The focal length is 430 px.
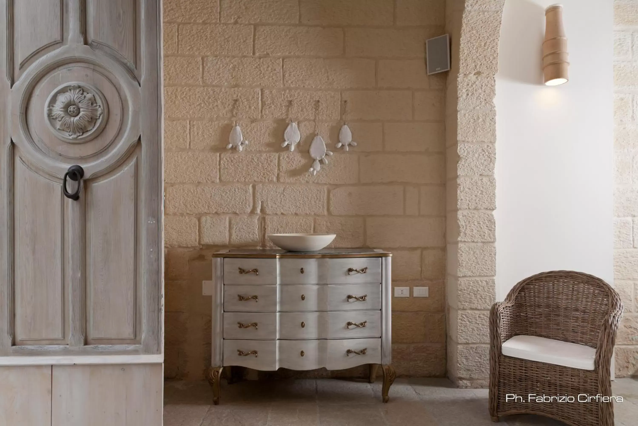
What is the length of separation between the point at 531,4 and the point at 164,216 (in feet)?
9.99

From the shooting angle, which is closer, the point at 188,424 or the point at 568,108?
the point at 188,424

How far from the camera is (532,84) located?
3.17 metres

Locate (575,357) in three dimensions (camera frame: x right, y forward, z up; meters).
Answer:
(1.37, 2.31, -0.77)

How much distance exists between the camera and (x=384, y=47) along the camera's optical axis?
3266 mm

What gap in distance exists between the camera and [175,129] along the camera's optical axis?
3188 millimetres

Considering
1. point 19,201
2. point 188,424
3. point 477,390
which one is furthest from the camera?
point 477,390

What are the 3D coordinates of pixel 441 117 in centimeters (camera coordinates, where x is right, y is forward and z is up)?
(93, 329, 72)

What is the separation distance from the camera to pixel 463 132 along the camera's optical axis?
306cm

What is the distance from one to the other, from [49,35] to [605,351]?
119 inches

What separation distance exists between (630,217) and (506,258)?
1.03m

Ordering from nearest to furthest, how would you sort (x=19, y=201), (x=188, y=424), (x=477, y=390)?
(x=19, y=201), (x=188, y=424), (x=477, y=390)

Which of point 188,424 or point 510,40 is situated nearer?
point 188,424

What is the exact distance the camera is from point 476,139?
3.06m

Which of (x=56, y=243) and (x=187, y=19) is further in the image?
(x=187, y=19)

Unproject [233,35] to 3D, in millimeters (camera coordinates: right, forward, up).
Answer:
(-635, 3203, 1316)

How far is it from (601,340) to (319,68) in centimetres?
248

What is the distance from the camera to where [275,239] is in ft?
9.12

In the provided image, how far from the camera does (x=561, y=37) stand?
3.00 m

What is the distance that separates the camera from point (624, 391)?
9.66 ft

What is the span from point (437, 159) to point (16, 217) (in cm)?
265

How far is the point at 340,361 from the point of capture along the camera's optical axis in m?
2.68

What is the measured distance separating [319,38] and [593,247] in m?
2.52
